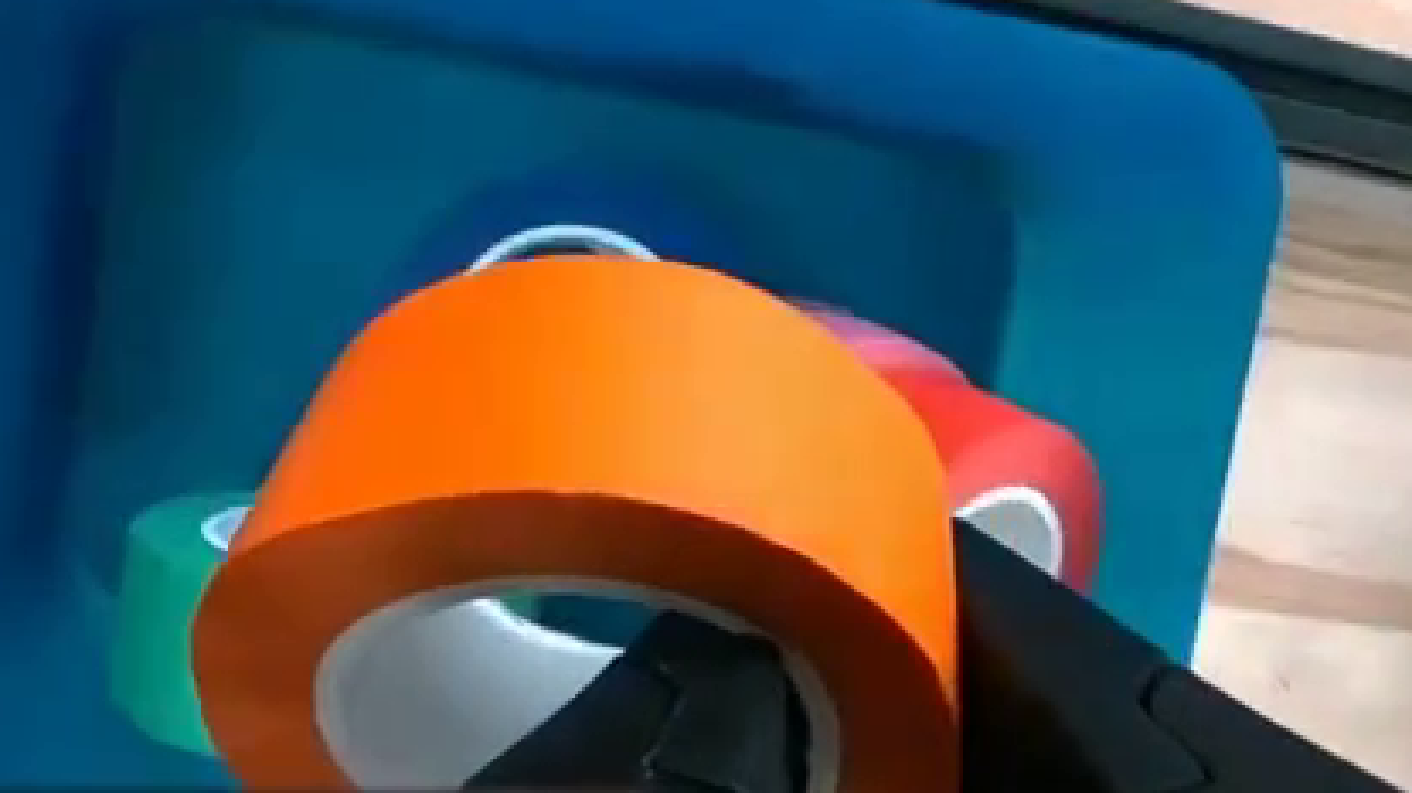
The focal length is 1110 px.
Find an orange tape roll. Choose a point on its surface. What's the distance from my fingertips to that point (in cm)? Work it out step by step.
Where the fingertips would meet: at (855, 586), depth ~ 11.0 cm
Orange tape roll: at (597, 430), depth ~ 7.3 cm
Forward = object depth - fingertip depth = 7.3 - 11.0 = -3.7 cm
Right of the fingertips ~ -2.0 cm
Down from the fingertips ~ -1.7 cm
Total distance = sqrt(forward**2 + right**2 + down**2) = sqrt((-3.7)**2 + (-2.0)**2 + (-1.7)**2) = 4.5 cm
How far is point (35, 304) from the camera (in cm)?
18.2
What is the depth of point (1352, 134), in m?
0.22
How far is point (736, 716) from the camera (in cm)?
6.7
